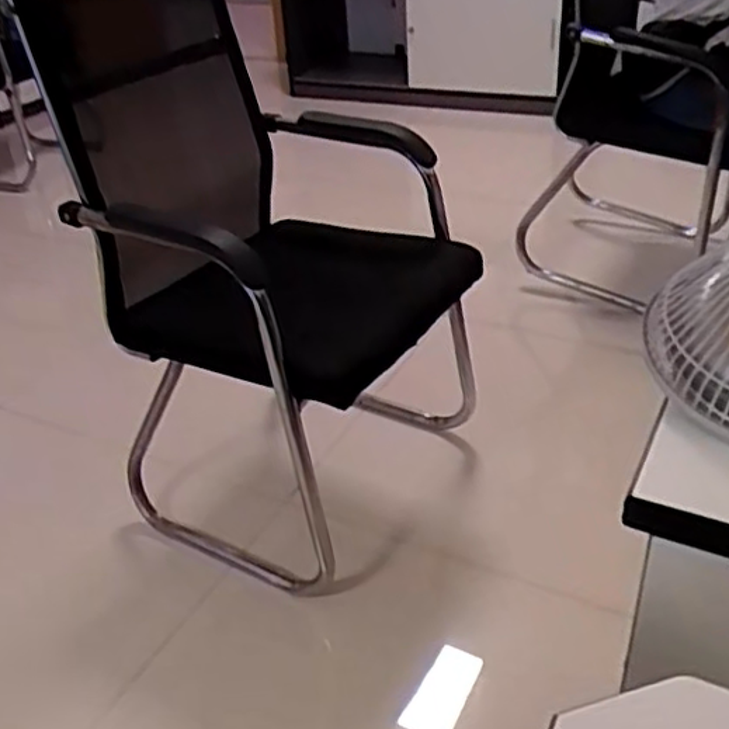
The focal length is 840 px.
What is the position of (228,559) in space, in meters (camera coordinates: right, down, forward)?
(-0.252, 0.360, 1.548)

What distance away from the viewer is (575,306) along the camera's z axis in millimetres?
2441

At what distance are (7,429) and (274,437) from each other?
2.203 ft

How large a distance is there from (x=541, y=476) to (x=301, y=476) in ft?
3.714

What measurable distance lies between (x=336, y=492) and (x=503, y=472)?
73.3cm

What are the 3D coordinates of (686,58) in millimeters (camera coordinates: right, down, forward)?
(751, -715, 1980)

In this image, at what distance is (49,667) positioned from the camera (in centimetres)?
141.7

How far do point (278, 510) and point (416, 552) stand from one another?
28.8cm

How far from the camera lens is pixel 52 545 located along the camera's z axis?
1672mm

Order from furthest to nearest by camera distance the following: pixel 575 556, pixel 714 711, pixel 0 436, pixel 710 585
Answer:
pixel 575 556 → pixel 0 436 → pixel 710 585 → pixel 714 711

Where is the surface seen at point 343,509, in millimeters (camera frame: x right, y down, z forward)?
(-44, 300, 1744)

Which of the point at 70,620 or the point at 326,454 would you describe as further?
the point at 326,454

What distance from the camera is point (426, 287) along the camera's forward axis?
1.458 meters

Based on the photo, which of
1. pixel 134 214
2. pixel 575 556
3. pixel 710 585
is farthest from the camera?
pixel 575 556

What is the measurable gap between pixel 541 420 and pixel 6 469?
1353mm

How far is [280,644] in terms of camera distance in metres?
1.409

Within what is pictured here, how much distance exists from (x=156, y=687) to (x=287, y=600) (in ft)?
0.845

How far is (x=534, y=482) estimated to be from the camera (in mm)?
2342

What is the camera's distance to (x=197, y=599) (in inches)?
56.96

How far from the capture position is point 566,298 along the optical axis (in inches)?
97.01

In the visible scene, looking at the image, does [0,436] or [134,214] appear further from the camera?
[0,436]

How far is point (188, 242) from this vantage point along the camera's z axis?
1.166 m

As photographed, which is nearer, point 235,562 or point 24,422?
point 235,562
